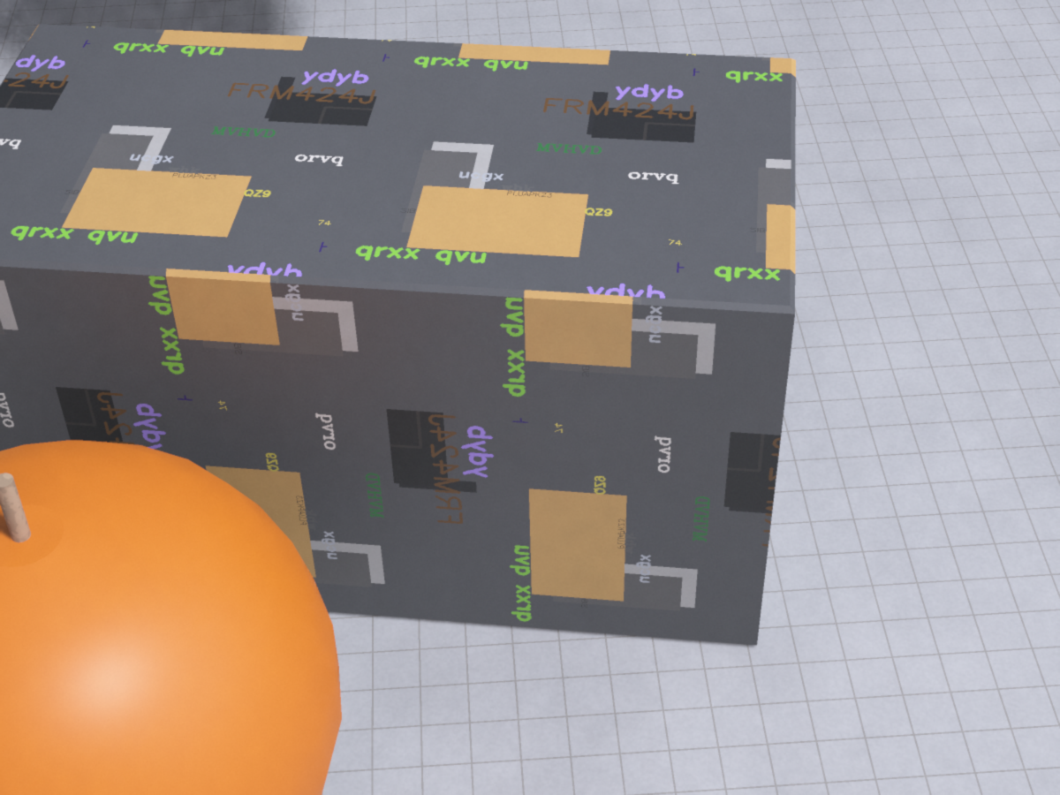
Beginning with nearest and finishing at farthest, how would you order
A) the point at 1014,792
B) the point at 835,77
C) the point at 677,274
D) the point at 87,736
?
the point at 87,736, the point at 677,274, the point at 1014,792, the point at 835,77

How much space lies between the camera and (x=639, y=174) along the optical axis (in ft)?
0.87

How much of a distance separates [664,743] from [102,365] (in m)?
0.11

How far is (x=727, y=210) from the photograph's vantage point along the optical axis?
0.26 meters

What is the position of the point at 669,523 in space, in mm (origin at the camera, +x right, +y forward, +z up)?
(22, 274, -20)

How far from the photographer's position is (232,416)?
26.9cm

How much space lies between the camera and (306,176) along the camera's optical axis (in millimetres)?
267

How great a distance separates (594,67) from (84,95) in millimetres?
86

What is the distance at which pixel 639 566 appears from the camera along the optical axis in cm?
28.2

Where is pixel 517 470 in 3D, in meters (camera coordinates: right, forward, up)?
(-0.002, 0.269, -0.012)

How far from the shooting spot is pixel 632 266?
0.816 feet

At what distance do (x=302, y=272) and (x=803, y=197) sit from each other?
17.0 centimetres

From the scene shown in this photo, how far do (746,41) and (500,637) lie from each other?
8.02 inches

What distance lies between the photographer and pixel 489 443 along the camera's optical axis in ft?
0.87

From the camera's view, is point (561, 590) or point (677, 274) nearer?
point (677, 274)

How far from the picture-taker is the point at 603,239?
0.832ft

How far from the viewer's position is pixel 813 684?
0.29 m

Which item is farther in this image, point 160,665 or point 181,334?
point 181,334

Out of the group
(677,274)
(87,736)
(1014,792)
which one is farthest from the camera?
(1014,792)

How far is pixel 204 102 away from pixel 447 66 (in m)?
0.04

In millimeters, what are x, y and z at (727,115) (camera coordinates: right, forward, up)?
(32, 277, 46)

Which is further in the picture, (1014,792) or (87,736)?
(1014,792)

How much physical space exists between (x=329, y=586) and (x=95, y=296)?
6.9 centimetres
